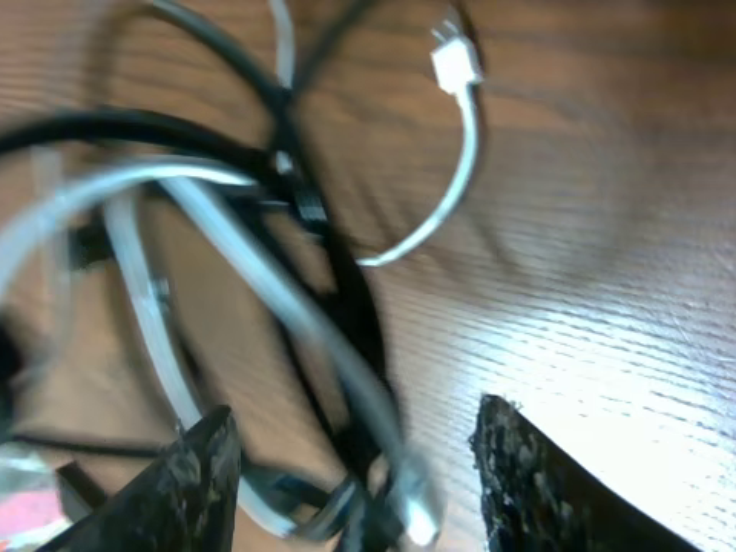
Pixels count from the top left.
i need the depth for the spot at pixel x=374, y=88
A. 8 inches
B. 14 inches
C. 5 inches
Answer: A
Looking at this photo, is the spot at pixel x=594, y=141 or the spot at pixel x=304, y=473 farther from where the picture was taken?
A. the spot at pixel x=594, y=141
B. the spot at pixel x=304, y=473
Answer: B
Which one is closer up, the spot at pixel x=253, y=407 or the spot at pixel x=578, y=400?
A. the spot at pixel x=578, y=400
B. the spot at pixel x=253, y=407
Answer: A
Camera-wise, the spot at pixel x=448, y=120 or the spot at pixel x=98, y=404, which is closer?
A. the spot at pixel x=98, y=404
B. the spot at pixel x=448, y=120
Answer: B
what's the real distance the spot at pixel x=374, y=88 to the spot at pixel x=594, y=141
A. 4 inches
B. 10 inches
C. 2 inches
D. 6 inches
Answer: A
